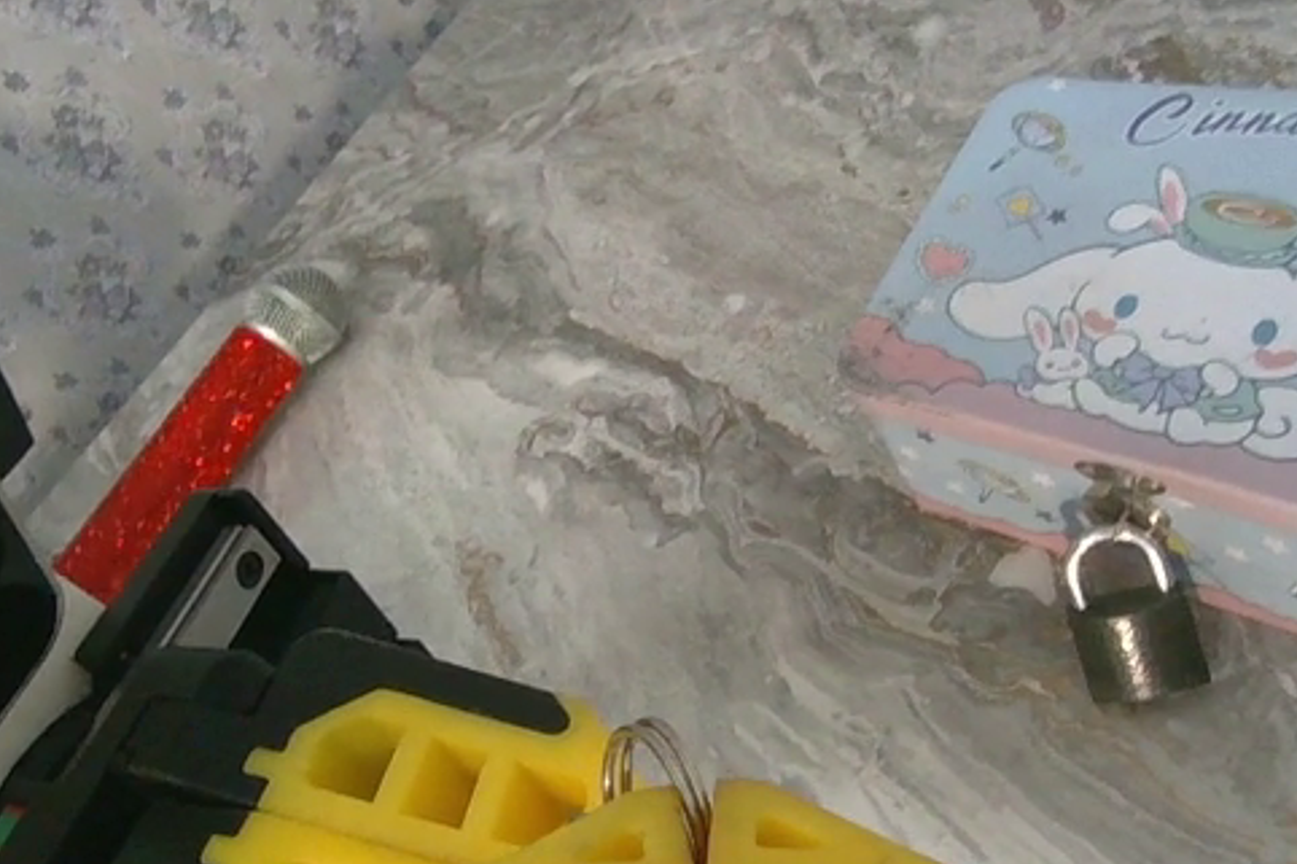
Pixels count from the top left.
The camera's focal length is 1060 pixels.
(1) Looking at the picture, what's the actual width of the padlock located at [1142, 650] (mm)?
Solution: 31 millimetres
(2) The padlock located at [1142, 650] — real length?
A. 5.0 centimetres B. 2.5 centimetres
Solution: A.
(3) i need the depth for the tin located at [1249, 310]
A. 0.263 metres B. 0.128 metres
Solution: A.
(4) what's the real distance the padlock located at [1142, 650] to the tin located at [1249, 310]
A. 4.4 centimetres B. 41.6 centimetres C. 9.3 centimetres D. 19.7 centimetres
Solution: C.
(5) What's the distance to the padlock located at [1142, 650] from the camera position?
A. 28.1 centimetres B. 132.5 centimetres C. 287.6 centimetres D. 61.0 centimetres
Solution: A.
